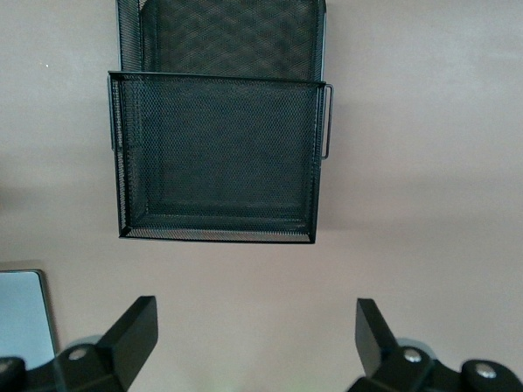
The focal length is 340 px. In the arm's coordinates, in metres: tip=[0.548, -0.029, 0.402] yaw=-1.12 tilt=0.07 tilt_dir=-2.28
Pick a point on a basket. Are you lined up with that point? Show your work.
Basket: at (203, 144)
Where the gripper would land: (265, 177)
Gap right in the picture: about -0.096 m
Gap up in the picture: about 0.053 m
Picture right, in the arm's axes = (cos(yaw), sin(yaw)) = (cos(-1.12), sin(-1.12)) = (0.436, -0.900)
Picture up, in the arm's axes = (-sin(yaw), cos(yaw)) = (0.900, 0.436)
Move = gap right * picture right + gap up * picture up = -0.096 * (0.436, -0.900) + 0.053 * (0.900, 0.436) = (0.006, 0.110) m
Goal = tip + move = (0.548, -0.029) + (0.006, 0.110) = (0.554, 0.081) m
Length of the move = sqrt(0.006^2 + 0.110^2) = 0.110 m
Lined up (within 0.02 m)? 0.110 >= 0.02, so no
